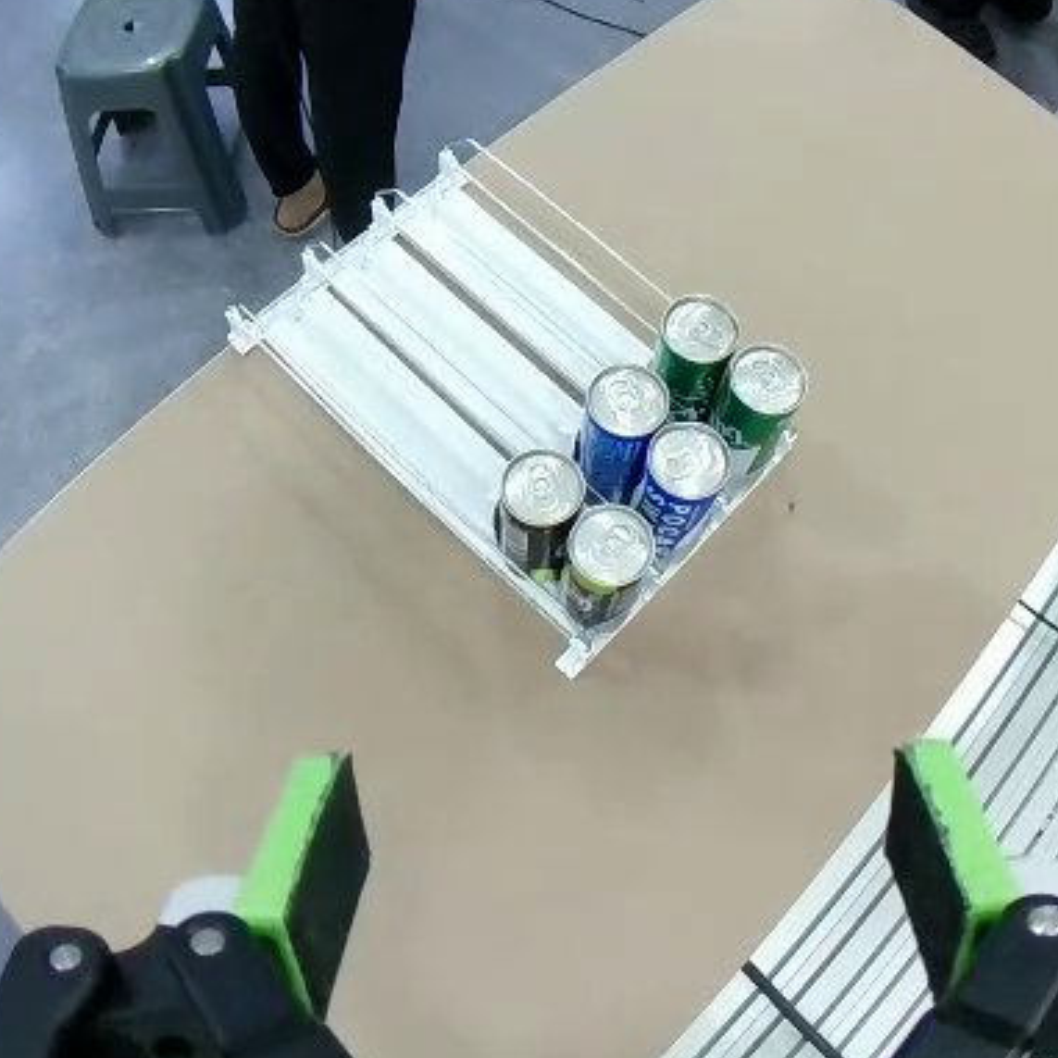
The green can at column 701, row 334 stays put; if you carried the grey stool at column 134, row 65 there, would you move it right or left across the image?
right
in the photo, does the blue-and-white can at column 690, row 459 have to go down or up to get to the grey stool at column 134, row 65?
up
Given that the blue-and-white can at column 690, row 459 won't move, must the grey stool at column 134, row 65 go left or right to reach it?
right
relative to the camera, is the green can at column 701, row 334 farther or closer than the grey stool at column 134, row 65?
closer
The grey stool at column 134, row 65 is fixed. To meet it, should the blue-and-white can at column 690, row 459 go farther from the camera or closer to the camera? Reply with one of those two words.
farther
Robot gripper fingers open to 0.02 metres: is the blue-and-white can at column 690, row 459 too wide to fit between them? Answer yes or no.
yes
